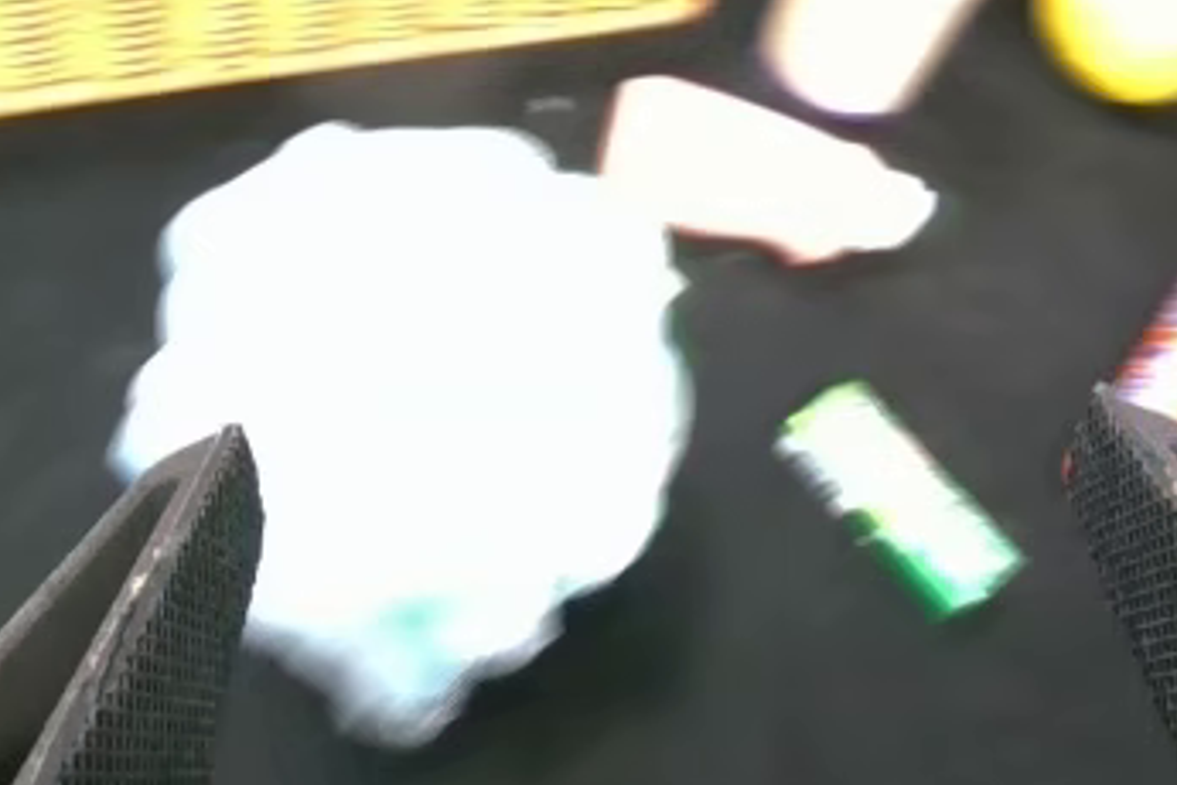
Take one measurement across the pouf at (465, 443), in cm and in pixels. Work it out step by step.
Physical size ≈ 13.1 cm
Endpoints: (246, 173), (586, 592)
Size in the image = √((586 − 246)² + (592 − 173)²) = 540 px
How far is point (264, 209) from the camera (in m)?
0.264
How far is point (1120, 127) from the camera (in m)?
0.490
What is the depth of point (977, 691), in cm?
34.6
